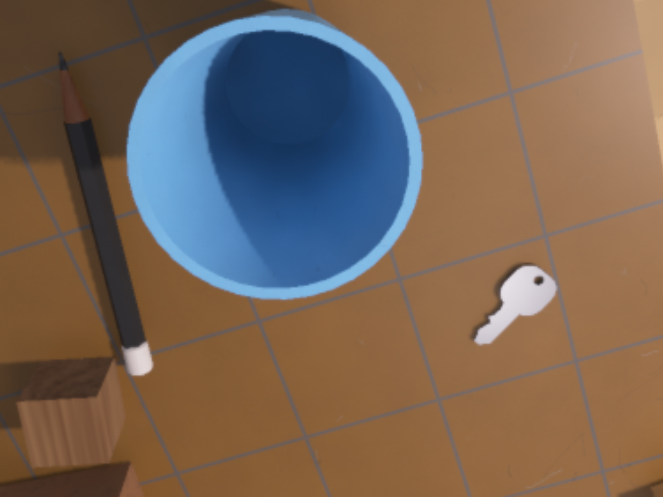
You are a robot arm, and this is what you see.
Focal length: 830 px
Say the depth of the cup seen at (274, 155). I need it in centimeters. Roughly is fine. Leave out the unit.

28

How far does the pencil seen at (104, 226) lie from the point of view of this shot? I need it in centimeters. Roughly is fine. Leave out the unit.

30

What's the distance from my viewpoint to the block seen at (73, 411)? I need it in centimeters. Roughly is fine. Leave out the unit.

30

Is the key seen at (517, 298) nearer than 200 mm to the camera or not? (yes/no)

No

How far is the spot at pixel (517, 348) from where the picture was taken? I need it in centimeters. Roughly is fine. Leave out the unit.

33

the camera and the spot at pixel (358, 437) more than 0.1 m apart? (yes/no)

Yes

